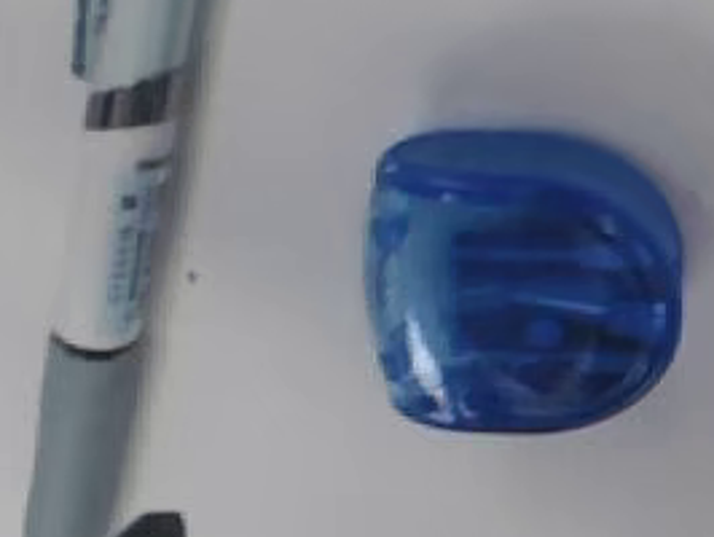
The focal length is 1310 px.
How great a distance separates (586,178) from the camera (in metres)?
0.154

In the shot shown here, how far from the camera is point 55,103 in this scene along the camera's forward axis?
183mm

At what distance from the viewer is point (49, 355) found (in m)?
0.188

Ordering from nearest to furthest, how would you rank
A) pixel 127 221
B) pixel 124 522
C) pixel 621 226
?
pixel 621 226, pixel 127 221, pixel 124 522

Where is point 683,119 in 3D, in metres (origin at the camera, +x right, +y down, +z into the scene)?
(0.041, -0.019, 0.162)

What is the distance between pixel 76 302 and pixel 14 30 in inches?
1.44

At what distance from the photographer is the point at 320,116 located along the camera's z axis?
0.571ft

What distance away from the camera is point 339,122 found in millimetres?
174

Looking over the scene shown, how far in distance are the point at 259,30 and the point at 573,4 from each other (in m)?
0.041

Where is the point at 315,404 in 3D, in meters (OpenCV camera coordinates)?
(-0.006, 0.020, 0.193)

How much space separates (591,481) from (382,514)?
32mm

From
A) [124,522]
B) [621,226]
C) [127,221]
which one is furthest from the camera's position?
[124,522]

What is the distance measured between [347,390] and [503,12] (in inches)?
2.36

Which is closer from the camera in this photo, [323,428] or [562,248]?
[562,248]

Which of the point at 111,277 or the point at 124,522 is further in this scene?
the point at 124,522

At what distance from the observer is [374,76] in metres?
0.170

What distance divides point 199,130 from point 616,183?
2.26 inches

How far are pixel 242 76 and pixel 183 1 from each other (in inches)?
0.54

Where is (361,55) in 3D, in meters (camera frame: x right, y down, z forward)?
(0.001, -0.027, 0.169)

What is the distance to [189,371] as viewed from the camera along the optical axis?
0.195m

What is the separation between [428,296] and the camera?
6.37 inches

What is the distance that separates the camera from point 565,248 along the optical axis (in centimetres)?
15.5

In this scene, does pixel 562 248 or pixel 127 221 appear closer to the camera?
pixel 562 248
